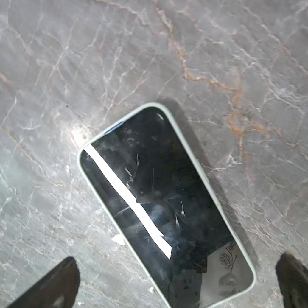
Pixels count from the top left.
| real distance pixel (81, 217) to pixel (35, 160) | 5.5 cm. |
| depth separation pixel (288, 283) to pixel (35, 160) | 8.8 cm. |
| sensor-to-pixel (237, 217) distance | 14.8 cm. |
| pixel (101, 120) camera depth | 15.3 cm. |
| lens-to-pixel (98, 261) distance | 17.6 cm. |
